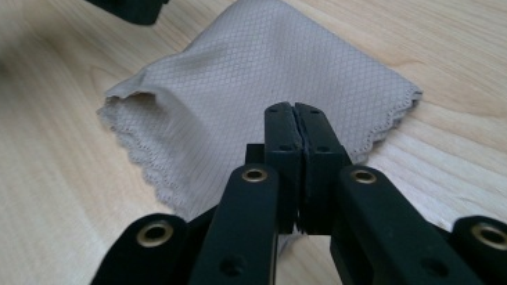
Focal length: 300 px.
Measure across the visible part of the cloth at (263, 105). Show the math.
Physical size ≈ 12.4 cm
Edges: (152, 183), (350, 45)
Size in pixels = √((350 − 152)² + (183 − 45)²) = 241 px
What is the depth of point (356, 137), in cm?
13.5
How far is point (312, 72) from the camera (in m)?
0.163
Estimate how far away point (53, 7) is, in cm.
24.0
